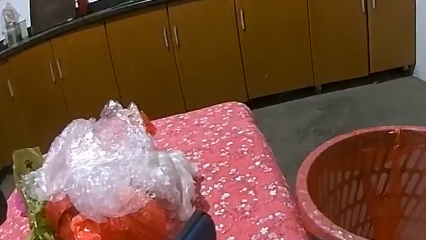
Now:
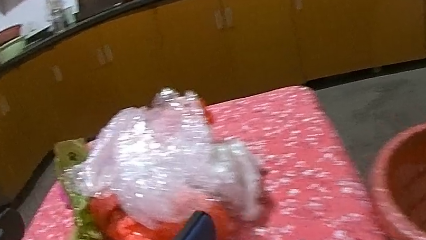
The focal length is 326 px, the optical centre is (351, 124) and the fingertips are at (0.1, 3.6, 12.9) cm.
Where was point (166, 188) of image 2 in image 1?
[112, 186]
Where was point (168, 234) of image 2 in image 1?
[113, 228]
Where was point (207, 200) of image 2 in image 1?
[146, 197]
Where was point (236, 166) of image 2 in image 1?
[174, 171]
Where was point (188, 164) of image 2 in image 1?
[130, 165]
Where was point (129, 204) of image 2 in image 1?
[79, 201]
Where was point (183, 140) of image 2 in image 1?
[127, 147]
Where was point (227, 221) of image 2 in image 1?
[165, 220]
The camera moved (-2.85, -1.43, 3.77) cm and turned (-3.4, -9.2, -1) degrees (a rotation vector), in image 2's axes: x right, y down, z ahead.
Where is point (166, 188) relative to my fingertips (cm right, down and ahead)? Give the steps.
Match in image 1: (112, 186)
Lens distortion: too large to triangulate
Depth by eye ≈ 23.4 cm
Right of the camera ≈ -15.3 cm
Down from the camera ≈ 5.3 cm
From the fingertips = (right, down, depth) - fingertips = (-15.3, 5.3, 23.4) - (0.1, 3.6, 12.9) = (-15.4, 1.7, 10.5) cm
Would the fingertips close on that exact spot? no
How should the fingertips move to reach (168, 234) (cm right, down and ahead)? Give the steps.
Match in image 1: (113, 228)
Lens distortion: too large to triangulate
Depth by eye ≈ 25.1 cm
Right of the camera ≈ -16.7 cm
Down from the camera ≈ 10.1 cm
From the fingertips = (right, down, depth) - fingertips = (-16.7, 10.1, 25.1) - (0.1, 3.6, 12.9) = (-16.8, 6.5, 12.2) cm
Would the fingertips close on that exact spot? no
